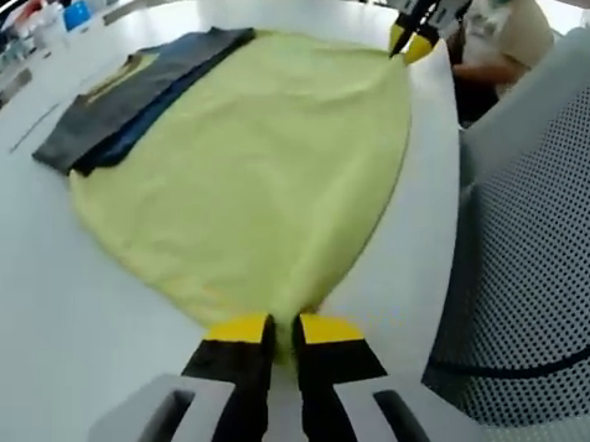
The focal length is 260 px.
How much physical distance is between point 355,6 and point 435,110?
0.448 m

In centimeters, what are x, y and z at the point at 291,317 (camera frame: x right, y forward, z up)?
(-0.1, 12.0, -4.6)

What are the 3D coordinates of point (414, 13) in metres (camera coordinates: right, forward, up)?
(0.157, 0.227, 0.257)

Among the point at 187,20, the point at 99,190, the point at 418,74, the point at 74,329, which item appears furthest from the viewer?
the point at 187,20

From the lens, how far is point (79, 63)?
0.385 metres

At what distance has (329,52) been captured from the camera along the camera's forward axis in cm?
27.8

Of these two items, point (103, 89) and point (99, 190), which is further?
point (103, 89)

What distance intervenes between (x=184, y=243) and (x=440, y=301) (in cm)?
15.1

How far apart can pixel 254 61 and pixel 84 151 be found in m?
0.215

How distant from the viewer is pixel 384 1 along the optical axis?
153.0 cm

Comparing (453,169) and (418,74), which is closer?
(453,169)

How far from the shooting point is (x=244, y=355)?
0.080 metres

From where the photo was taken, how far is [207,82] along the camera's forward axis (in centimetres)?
24.5

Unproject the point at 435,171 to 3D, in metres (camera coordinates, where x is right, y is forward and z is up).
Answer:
(0.105, 0.172, 0.035)

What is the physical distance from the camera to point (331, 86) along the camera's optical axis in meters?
0.231

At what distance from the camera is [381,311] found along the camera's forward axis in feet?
0.408

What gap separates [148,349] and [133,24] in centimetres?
88.3

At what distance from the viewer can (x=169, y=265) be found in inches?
5.49

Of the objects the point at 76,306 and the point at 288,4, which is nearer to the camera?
the point at 76,306

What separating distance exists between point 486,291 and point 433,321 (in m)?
0.037

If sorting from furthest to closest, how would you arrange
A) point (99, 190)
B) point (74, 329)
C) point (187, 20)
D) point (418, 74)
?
point (187, 20)
point (418, 74)
point (99, 190)
point (74, 329)

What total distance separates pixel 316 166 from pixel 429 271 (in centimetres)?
9.9

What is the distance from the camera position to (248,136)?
19.4 cm
